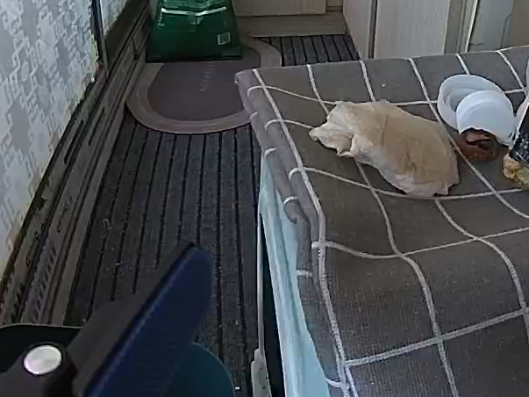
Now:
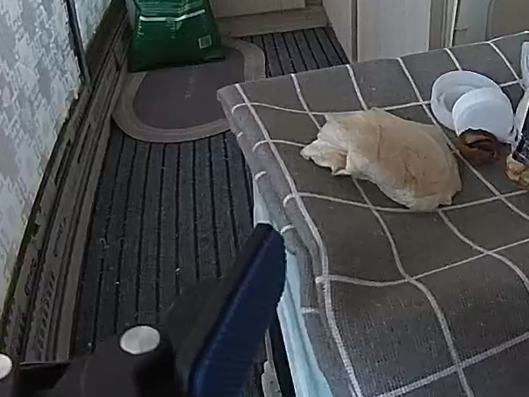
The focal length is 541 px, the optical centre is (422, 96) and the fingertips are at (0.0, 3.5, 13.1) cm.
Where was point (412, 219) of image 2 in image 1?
[409, 203]
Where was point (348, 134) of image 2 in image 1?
[356, 119]
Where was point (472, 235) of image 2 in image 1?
[464, 223]
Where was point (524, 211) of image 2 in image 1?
[515, 206]
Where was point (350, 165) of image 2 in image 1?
[355, 148]
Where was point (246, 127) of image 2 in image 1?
[259, 108]
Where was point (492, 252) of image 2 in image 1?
[481, 238]
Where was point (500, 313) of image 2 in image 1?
[483, 294]
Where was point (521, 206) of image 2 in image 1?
[514, 202]
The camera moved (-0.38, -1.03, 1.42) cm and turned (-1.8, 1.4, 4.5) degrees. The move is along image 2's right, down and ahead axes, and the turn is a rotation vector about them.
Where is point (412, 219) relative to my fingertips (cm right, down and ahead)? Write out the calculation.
Same point in image 1: (409, 203)
Lens distortion: small
Corrected for the turn = (409, 203) rotated by (1.8, -1.4, -4.5) degrees = (404, 187)
Shift in y = 187 - 219 = -32 px
Pixels from centre = 187 - 96 = 91 px
Depth = (focal length * move down - pixels from centre * move ahead) / shift = (541 * (-1.03) - 91 * 1.42) / (-32) = (-557.23 - 129.22) / (-32) = -686.45 / (-32) = 21.5 cm
Right of the camera = (x - centre x) * depth / focal length = (412 - 422) * 21.5 / 541 = -0.4 cm
Down from the camera = (y - centre y) * depth / focal length = (219 - 96) * 21.5 / 541 = 4.9 cm
From the fingertips = (right, down, depth) - fingertips = (-0.4, 4.9, 21.5) - (0.0, 3.5, 13.1) = (-0.4, 1.4, 8.4) cm
Is that point where the fingertips would close? no
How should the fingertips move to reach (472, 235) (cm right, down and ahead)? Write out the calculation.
Same point in image 1: (464, 223)
Lens distortion: small
Corrected for the turn = (464, 223) rotated by (1.8, -1.4, -4.5) degrees = (460, 202)
Shift in y = 202 - 235 = -33 px
Pixels from centre = 202 - 96 = 106 px
Depth = (focal length * move down - pixels from centre * move ahead) / shift = (541 * (-1.03) - 106 * 1.42) / (-33) = (-557.23 - 150.52) / (-33) = -707.75 / (-33) = 21.4 cm
Right of the camera ≈ 2.0 cm
Down from the camera ≈ 5.7 cm
From the fingertips = (right, down, depth) - fingertips = (2.0, 5.7, 21.4) - (0.0, 3.5, 13.1) = (2.0, 2.2, 8.3) cm
Is that point where the fingertips would close? no
